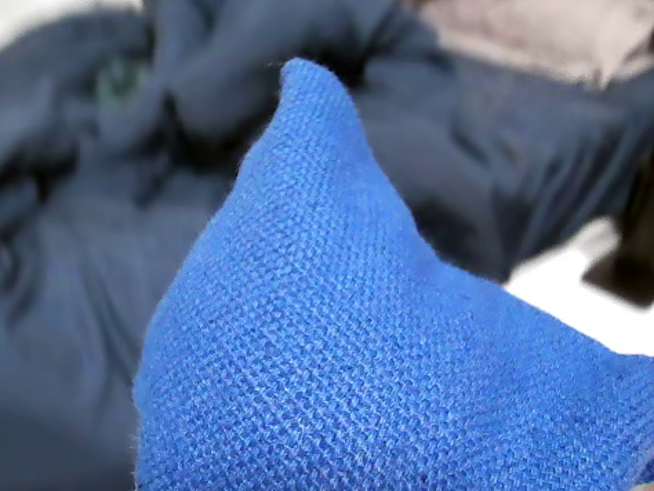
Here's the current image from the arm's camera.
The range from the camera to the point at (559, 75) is 618mm.
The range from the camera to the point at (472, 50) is 701mm.
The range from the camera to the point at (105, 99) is 611mm.
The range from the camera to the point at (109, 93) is 617mm.
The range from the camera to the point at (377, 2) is 490mm.
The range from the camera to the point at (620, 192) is 553mm.
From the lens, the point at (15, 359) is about 287mm away.
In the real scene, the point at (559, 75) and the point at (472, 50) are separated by 137mm, point to point.
